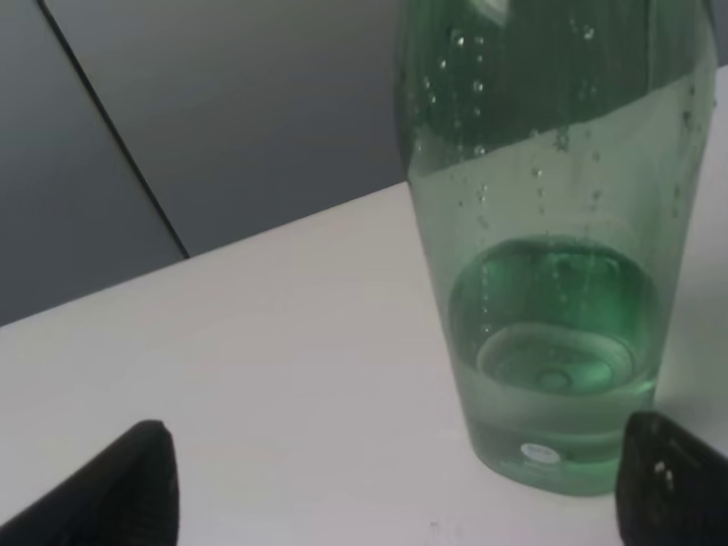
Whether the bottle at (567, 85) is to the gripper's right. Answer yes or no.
Yes.
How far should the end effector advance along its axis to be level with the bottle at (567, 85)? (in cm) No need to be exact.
It's 3 cm.
